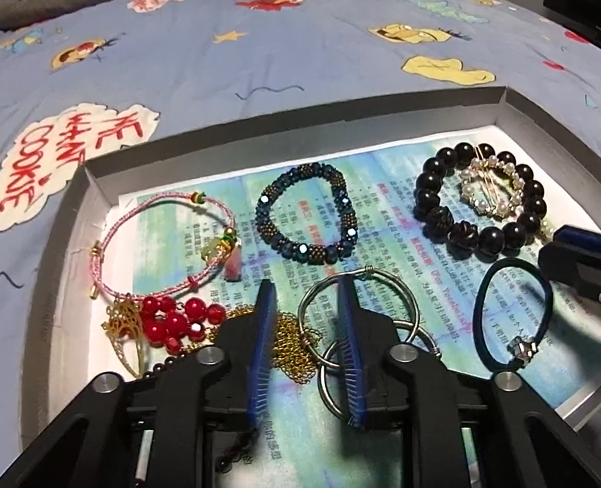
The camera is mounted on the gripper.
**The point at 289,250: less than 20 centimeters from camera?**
yes

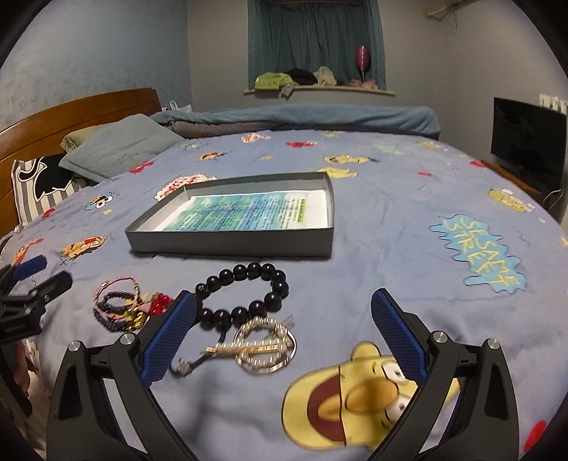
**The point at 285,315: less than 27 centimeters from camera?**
yes

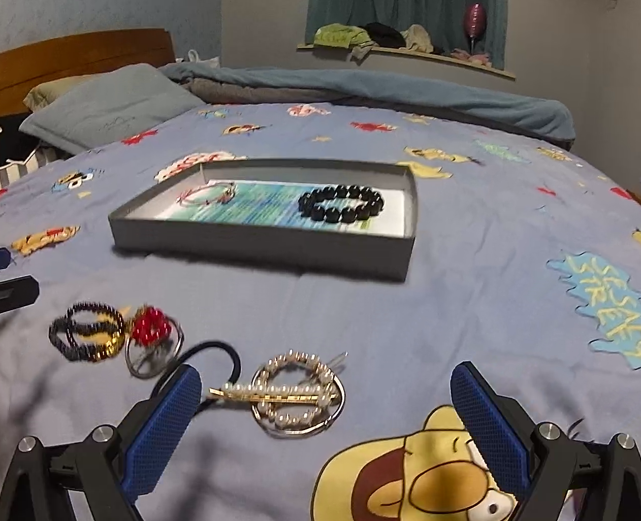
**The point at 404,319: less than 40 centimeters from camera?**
yes

